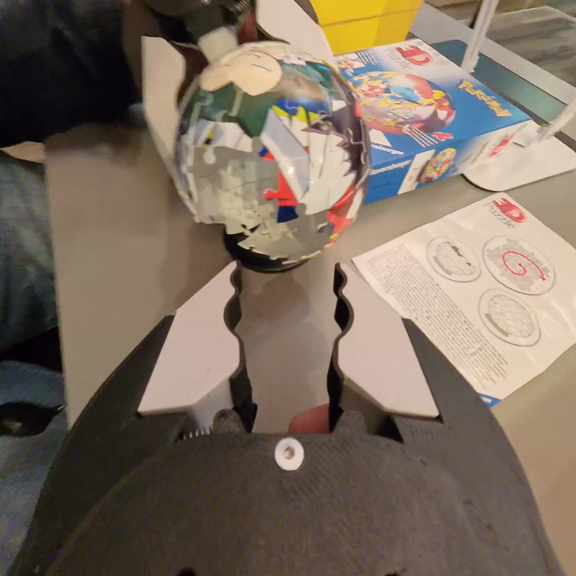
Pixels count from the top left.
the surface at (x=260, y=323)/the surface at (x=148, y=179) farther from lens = the surface at (x=148, y=179)
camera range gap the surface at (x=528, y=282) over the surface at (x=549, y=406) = 4.6 cm
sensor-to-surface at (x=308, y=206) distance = 12.4 cm
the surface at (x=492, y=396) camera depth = 17.5 cm
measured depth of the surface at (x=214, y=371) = 7.1 cm
